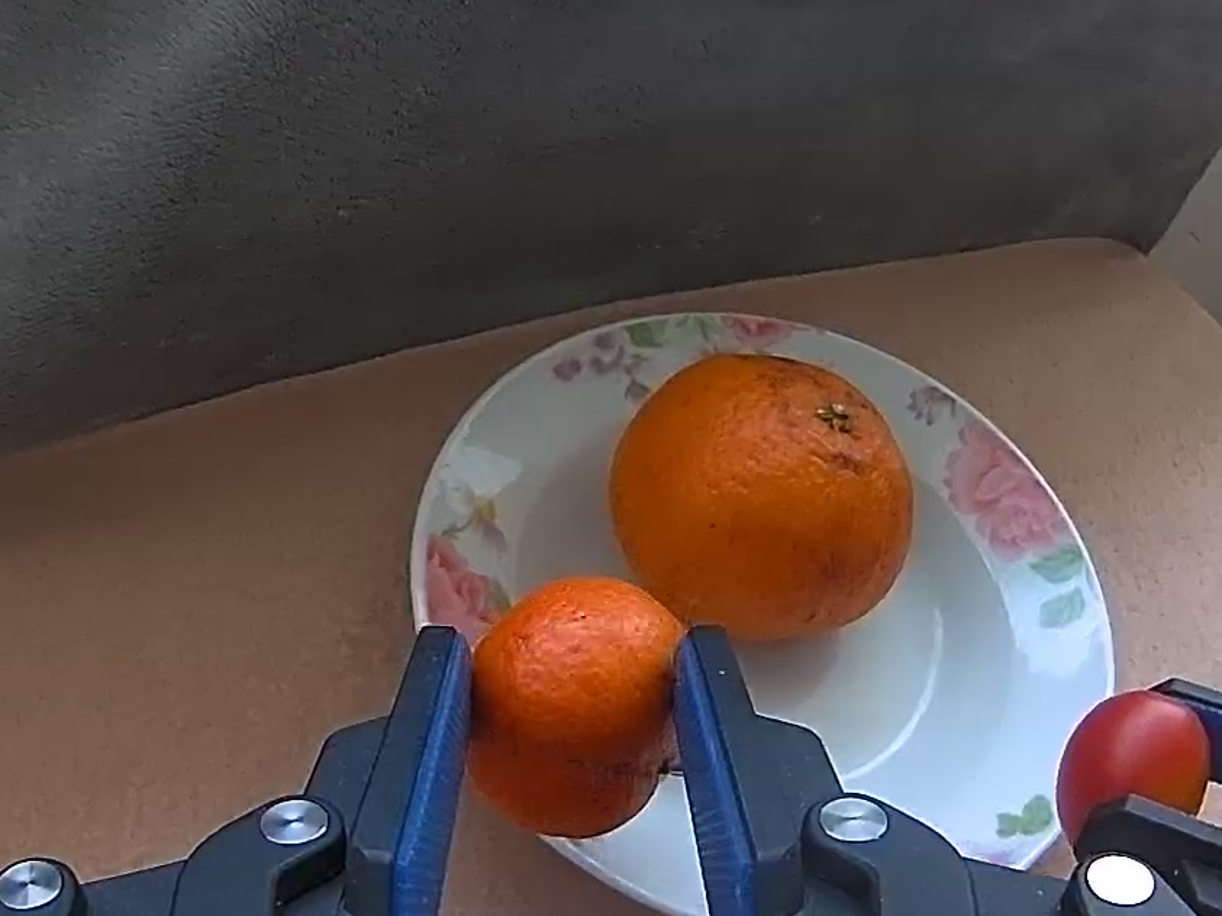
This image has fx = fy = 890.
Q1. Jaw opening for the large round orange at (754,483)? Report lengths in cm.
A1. 7.2 cm

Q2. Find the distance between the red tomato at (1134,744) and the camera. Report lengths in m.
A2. 0.128 m

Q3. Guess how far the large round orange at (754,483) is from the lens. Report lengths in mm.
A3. 190 mm

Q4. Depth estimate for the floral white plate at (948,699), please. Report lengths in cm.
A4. 20.8 cm

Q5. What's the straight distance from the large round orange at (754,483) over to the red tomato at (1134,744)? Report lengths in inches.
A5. 3.8 in

